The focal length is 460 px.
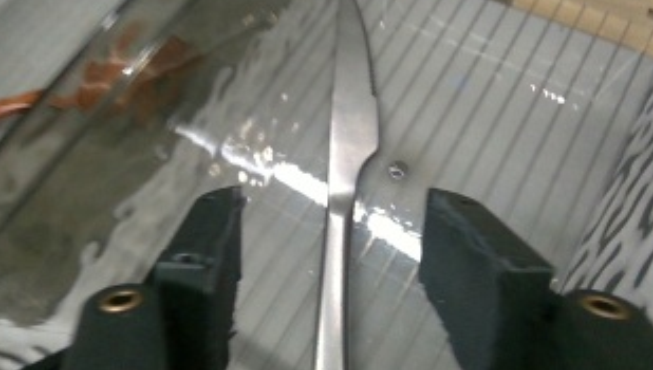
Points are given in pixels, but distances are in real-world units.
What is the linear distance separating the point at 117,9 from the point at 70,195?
64 mm

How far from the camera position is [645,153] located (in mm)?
171

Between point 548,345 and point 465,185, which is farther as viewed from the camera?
point 465,185

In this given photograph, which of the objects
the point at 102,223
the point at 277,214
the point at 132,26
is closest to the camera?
the point at 132,26

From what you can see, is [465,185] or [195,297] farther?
[465,185]

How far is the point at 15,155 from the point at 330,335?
122 millimetres

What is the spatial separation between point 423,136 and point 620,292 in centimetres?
9.4

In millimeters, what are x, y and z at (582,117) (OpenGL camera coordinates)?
(105, 28, -199)

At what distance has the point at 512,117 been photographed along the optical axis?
202mm

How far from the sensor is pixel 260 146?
20.6 cm

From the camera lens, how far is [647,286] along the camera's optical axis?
121 mm

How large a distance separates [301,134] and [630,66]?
5.66 inches

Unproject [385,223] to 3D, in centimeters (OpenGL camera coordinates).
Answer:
(2.3, -1.5, -18.9)

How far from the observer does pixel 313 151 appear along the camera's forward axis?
0.20 m

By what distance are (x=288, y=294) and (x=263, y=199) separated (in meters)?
0.04

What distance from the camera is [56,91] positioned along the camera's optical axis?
0.440 feet

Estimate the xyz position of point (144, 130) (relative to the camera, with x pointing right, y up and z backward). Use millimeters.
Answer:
(-69, 21, -169)

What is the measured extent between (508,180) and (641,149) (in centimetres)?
4.5

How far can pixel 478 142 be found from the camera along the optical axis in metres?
0.20

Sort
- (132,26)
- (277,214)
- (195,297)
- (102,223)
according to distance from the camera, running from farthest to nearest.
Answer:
(277,214)
(102,223)
(132,26)
(195,297)

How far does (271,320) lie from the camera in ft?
0.58

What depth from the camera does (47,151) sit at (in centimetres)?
13.5

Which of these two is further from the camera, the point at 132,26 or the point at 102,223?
the point at 102,223
